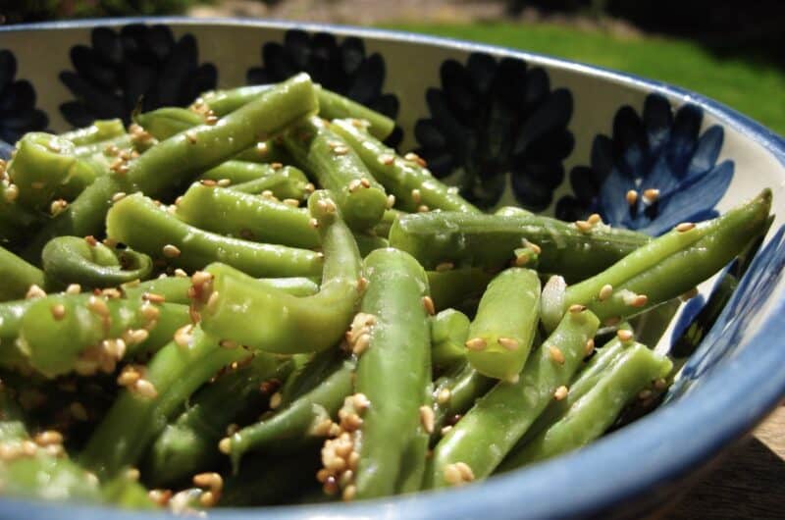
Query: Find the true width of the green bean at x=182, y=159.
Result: 0.9 centimetres
